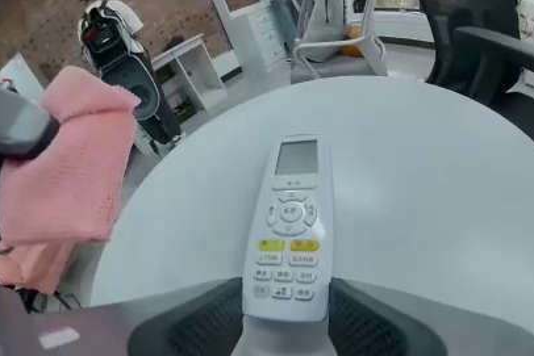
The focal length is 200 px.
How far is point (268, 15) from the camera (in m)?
2.10
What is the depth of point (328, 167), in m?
0.14
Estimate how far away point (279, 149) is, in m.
0.16
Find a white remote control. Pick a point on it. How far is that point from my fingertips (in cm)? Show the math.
Where the fingertips would meet: pixel (276, 275), depth ≈ 10.7 cm
White remote control: pixel (292, 233), depth ≈ 11.9 cm
Ahead = object depth − fingertip depth = 11.9 − 10.7 = 1.2 cm
Right of the fingertips ≈ 0.9 cm
Down from the fingertips ≈ -2.2 cm
Straight-line distance = √(ahead² + right² + down²) = √(1.2² + 0.9² + (-2.2)²) = 2.7 cm
